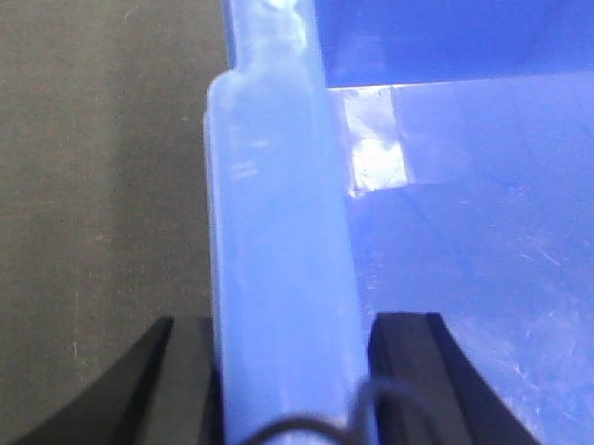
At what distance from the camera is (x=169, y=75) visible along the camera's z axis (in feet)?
1.791

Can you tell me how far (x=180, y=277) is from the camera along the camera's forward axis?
46.0cm

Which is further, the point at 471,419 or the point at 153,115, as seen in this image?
the point at 153,115

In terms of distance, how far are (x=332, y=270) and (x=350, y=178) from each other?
209 mm

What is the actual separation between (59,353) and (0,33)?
13.01 inches

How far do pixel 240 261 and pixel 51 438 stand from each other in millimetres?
37

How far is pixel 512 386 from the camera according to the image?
0.272 metres

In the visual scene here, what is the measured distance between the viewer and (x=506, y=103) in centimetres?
31.7

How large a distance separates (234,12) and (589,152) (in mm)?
249

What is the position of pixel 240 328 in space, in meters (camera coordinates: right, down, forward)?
(-0.009, 0.016, 0.094)

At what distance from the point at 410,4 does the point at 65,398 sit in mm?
349

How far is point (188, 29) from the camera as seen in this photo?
0.563 metres

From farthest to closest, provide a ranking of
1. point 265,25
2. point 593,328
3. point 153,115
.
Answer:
1. point 153,115
2. point 593,328
3. point 265,25

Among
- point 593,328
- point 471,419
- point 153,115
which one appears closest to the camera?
point 471,419

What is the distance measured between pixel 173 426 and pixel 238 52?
0.070m

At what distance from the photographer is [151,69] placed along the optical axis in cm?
55.3

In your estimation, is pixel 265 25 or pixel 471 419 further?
pixel 265 25

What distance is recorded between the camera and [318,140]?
108 mm

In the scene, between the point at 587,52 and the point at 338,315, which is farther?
the point at 587,52

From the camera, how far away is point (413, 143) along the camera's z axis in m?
0.308

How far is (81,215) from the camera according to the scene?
0.490 m

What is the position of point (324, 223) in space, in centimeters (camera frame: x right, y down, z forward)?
(0.5, 0.0, 10.2)

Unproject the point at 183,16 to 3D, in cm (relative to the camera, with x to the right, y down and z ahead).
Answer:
(-11.2, -20.3, 57.4)
